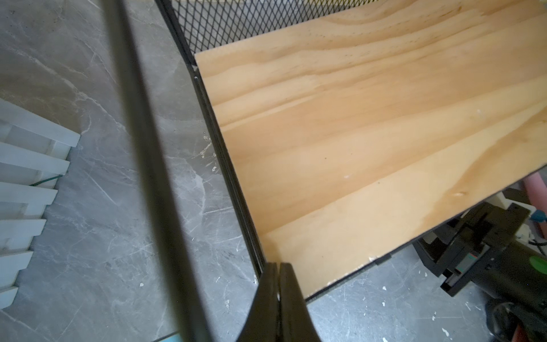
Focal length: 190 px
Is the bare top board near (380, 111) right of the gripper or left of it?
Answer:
right
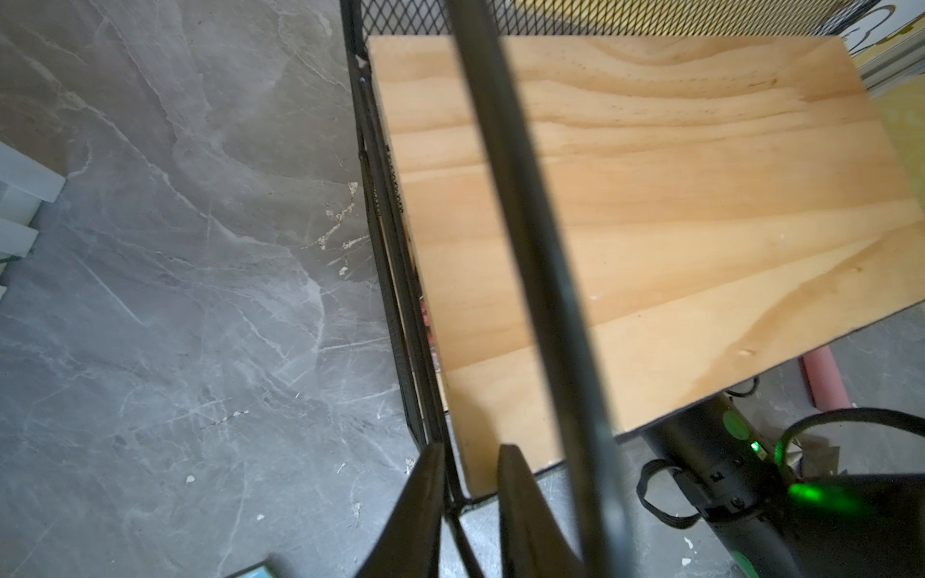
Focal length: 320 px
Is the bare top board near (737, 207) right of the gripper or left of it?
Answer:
right
